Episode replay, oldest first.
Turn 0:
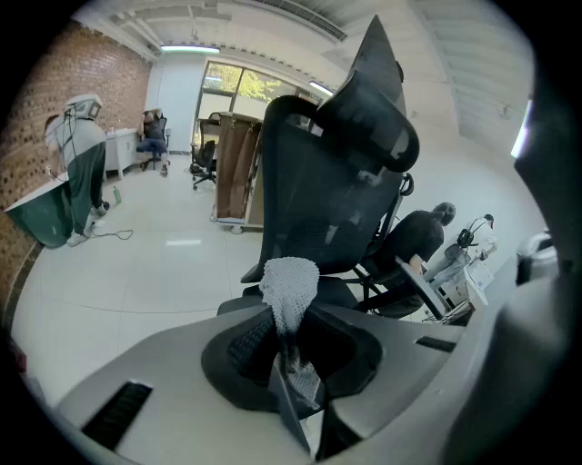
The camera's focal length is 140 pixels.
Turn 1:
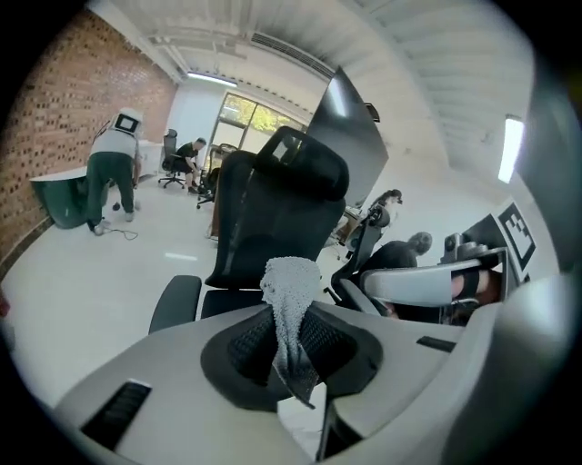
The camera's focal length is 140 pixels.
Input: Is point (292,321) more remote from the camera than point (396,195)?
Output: No
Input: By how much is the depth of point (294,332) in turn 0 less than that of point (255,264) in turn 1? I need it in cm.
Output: 41.4 cm
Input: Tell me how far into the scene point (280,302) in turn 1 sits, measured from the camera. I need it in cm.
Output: ~9.4 cm
